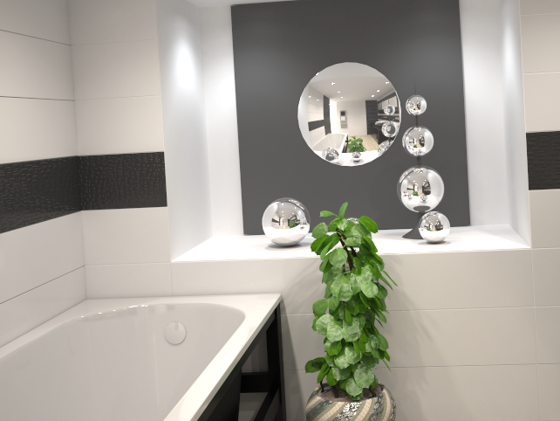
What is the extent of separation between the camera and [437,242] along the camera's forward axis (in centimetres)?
397

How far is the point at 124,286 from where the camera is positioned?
4.04 m

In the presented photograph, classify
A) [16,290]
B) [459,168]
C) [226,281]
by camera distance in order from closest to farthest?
[16,290]
[226,281]
[459,168]

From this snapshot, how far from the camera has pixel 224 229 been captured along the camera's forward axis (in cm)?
479

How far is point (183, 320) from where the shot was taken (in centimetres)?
384

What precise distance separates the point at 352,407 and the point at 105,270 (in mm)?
1449

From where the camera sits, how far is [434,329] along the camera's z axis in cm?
380

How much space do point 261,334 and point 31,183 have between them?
3.99 ft

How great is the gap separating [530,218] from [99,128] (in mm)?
2187

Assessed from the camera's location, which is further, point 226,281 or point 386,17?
point 386,17

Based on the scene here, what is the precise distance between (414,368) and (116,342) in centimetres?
144

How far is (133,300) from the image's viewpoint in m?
3.96

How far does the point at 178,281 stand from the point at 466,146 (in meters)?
1.82

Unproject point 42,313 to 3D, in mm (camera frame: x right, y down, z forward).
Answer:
(-1061, 453, 3607)

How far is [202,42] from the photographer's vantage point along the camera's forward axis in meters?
4.68

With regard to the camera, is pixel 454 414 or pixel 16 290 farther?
pixel 454 414

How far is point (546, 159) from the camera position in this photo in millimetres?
3619

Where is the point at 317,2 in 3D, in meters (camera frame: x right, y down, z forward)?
(0.22, -1.24, 4.51)

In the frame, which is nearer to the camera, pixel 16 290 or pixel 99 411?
pixel 16 290

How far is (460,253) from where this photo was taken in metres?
3.74

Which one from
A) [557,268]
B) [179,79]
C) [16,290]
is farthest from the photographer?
[179,79]

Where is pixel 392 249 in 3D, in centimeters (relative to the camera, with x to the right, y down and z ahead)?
(57, 20, 390)

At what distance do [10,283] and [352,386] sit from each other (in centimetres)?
153
